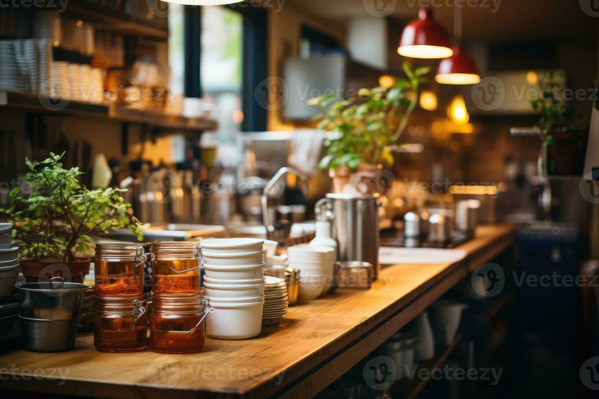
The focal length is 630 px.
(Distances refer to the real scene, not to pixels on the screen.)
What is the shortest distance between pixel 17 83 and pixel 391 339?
6.63 feet

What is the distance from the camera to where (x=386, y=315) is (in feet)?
7.09

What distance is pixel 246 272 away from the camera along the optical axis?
168 cm

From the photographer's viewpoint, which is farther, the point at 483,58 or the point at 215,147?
the point at 483,58

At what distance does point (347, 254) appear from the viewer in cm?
268

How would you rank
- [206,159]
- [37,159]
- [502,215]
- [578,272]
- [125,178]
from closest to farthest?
[37,159] → [125,178] → [206,159] → [578,272] → [502,215]

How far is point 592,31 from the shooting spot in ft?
23.7

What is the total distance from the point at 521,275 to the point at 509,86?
2.71 meters

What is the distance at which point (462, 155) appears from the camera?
29.3ft

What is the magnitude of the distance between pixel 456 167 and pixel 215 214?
5210 mm

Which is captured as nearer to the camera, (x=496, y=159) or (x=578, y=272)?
(x=578, y=272)

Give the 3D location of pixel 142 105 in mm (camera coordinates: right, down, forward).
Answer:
(-931, -559, 3713)

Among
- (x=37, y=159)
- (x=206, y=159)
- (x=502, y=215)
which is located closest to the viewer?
(x=37, y=159)

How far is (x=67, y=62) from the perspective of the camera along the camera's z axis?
315cm

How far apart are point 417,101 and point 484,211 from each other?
4.81 feet

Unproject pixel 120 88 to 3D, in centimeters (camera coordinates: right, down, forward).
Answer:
(-100, -62, 351)

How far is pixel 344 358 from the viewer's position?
177cm

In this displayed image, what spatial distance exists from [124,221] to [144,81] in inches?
84.4

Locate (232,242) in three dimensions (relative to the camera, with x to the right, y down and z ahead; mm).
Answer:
(-184, 116, 1711)

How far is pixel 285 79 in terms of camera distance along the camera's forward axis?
18.9ft

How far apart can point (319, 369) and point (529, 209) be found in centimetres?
734

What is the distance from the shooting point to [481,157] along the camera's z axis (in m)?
8.77
